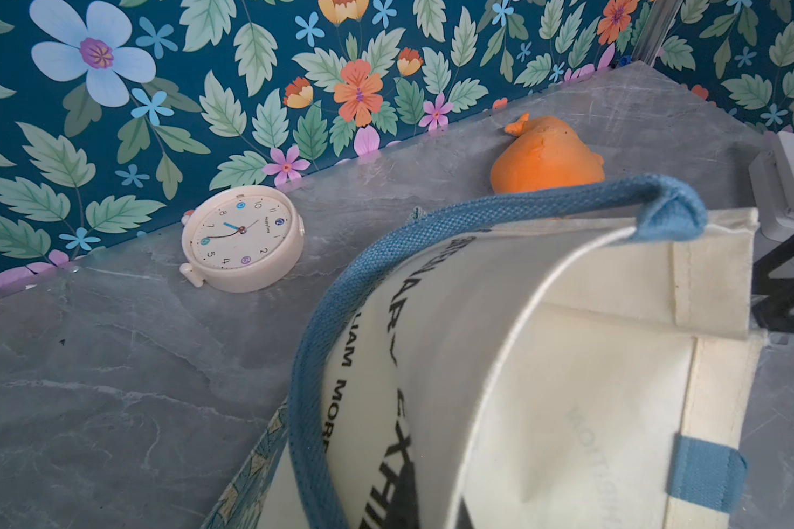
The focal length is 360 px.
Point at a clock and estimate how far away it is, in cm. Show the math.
Pixel: (243, 231)
Edges: (239, 292), (245, 186)
Span in the image = sqrt((245 - 239)**2 + (292 - 186)**2) = 106 px
Actual span ~ 12.8 cm
Distance = focal length * actual span / span in the image = 360 * 12.8 / 106 = 43.5 cm
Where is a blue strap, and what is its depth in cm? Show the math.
Pixel: (711, 467)
Edges: (673, 466), (743, 483)
Span in the image = sqrt((743 - 673)**2 + (483 - 466)**2) = 72 px
Actual span ~ 3.8 cm
Distance = focal length * actual span / span in the image = 360 * 3.8 / 72 = 19.0 cm
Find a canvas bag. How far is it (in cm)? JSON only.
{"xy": [585, 390], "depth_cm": 20.5}
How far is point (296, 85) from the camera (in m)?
0.444
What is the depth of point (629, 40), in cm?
68.0
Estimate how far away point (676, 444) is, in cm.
19.8
